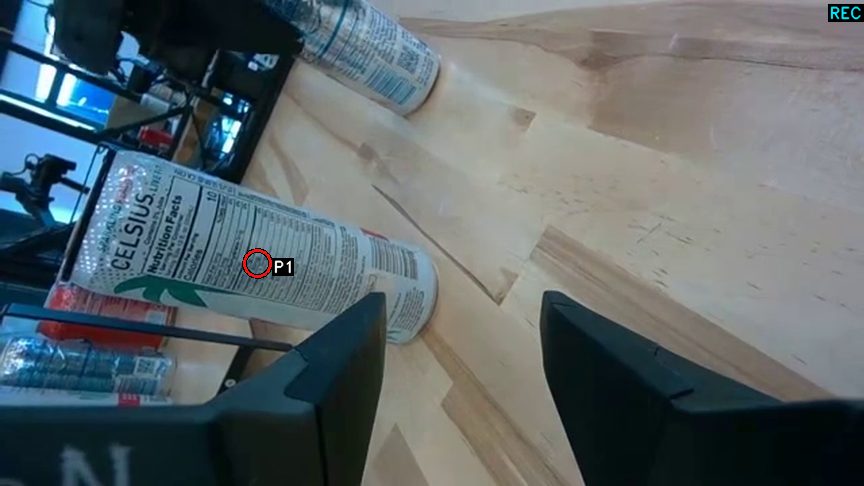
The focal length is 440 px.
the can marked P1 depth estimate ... 18.0 cm
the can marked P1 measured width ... 5.3 cm
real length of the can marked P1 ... 15.3 cm
